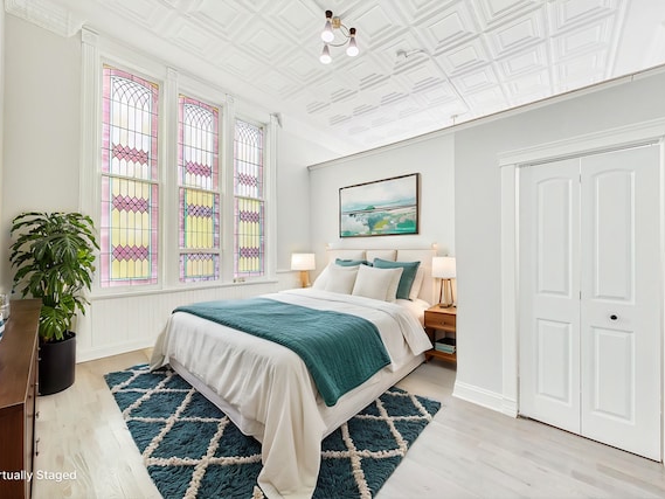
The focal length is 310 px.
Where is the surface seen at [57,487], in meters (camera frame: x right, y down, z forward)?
(-1.38, 1.21, 1.61)

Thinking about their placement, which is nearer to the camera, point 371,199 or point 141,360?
point 141,360

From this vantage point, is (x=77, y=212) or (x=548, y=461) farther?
(x=77, y=212)

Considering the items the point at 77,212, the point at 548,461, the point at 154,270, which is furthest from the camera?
the point at 154,270

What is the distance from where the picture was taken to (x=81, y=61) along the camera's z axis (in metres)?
3.19

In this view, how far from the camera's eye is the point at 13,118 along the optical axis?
281 centimetres

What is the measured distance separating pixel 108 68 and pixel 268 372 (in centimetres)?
378

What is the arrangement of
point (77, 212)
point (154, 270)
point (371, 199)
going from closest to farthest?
point (77, 212) < point (154, 270) < point (371, 199)

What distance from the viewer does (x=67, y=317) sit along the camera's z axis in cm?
269

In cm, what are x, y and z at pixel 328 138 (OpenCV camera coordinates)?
(-5, -201, 558)

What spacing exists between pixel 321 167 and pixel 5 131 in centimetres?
365

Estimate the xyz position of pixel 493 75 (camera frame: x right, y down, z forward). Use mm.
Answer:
(1914, -2058, 3572)

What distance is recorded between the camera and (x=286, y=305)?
9.91 ft

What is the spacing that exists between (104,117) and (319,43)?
245 centimetres

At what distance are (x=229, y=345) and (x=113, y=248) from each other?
7.50 ft

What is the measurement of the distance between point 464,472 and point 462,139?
7.60 feet

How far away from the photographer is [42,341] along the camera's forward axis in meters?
2.59

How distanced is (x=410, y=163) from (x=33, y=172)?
4005 millimetres

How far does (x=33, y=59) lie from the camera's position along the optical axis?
2.94 metres

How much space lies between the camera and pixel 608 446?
1.85m

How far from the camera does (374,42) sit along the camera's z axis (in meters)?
3.14

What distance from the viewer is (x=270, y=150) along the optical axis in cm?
488

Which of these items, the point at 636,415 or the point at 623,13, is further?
the point at 623,13
